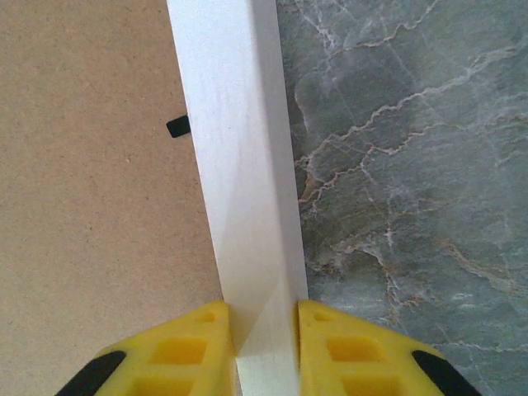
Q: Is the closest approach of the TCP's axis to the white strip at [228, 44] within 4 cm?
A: No
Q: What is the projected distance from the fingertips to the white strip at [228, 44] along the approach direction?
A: ~0.9 cm
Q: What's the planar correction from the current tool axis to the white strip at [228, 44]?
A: Left by 0.9 cm; up by 7.1 cm
